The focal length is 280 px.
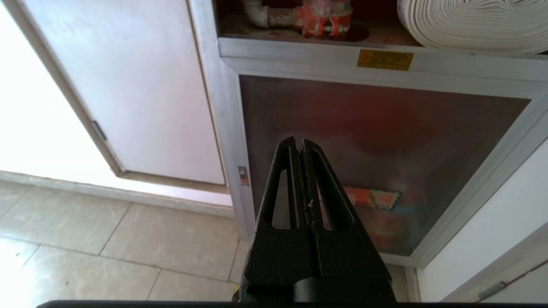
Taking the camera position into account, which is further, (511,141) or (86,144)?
(86,144)

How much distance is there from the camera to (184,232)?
1.27m

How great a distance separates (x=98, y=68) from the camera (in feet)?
2.88

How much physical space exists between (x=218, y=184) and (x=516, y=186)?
0.99 meters

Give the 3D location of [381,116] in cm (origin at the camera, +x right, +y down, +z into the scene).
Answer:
(22.1, -7.8, 57.1)

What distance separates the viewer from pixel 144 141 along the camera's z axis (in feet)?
3.60

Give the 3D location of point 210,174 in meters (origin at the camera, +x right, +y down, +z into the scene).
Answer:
(-0.268, 0.088, 1.175)

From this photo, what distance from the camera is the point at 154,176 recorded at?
1.26 metres

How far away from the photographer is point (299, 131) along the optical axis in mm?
639

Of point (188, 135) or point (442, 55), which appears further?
point (188, 135)

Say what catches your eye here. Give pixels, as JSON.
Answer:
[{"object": "dark glass panel", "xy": [377, 141]}]

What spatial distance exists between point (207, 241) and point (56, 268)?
2.038ft

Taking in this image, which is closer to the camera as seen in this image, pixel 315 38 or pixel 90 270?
pixel 315 38

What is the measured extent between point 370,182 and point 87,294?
114.8cm

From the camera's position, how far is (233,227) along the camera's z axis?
129.1 cm

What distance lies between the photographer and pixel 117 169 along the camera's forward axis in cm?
125.3

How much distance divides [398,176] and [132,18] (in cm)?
80.6

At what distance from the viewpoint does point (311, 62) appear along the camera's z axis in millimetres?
509
